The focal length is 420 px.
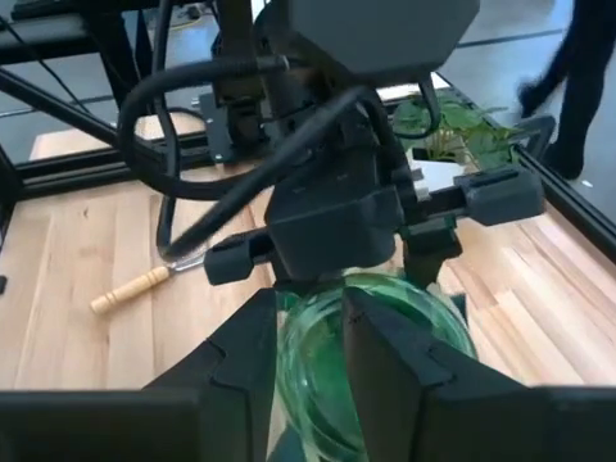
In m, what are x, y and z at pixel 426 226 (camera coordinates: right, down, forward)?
(0.062, -0.002, 0.225)

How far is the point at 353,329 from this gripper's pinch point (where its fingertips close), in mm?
17

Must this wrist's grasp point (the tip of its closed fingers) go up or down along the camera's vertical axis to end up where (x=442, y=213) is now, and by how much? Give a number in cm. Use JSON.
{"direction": "up", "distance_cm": 2.8}

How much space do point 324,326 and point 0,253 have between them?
1.724 feet

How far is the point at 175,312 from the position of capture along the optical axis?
45.2 cm

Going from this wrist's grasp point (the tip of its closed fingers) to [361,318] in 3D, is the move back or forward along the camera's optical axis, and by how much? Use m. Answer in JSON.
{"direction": "back", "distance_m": 0.021}

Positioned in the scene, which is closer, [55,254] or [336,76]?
[336,76]

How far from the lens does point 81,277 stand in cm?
48.5

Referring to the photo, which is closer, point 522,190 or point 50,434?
point 50,434

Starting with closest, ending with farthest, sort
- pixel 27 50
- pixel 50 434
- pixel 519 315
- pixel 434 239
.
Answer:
pixel 50 434 → pixel 434 239 → pixel 519 315 → pixel 27 50

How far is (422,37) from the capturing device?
5.71 inches

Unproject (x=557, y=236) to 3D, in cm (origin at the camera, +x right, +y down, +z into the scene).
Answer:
(30.5, 0.7, 53.6)

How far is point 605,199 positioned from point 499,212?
205.2 centimetres

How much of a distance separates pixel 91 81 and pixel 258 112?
2.003m

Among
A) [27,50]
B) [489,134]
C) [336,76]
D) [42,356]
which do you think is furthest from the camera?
[27,50]

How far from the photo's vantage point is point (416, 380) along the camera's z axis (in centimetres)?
6.6

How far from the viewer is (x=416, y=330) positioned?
8.1cm

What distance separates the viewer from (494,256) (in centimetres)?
51.3

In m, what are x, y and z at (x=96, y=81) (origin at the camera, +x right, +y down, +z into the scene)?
(-1.142, -0.810, 2.155)

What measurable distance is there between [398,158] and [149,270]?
380 millimetres

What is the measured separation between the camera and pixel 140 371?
40.3 cm

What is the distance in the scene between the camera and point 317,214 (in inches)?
6.64

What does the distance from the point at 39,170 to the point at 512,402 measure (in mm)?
718

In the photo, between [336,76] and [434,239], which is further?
[434,239]

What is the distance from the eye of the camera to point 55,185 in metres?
0.588

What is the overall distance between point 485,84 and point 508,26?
0.950m

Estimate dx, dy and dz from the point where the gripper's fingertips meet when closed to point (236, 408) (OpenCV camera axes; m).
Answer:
(-0.009, 0.001, -0.062)
